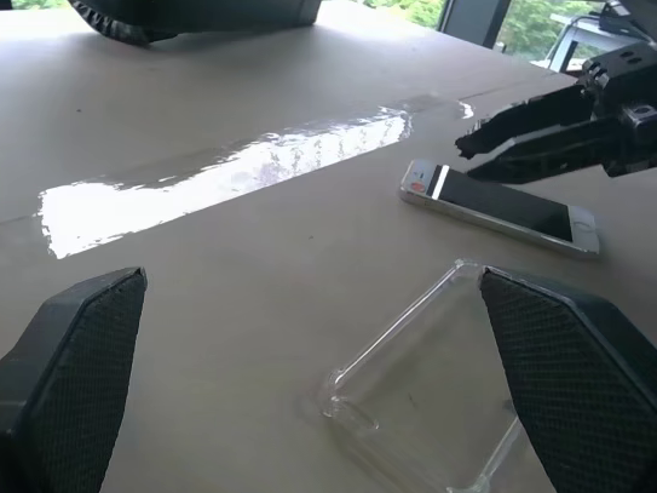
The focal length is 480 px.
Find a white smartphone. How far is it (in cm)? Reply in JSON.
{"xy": [500, 208], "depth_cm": 29.1}
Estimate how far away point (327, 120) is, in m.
0.384
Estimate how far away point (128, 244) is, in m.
0.225
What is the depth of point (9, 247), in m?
0.211
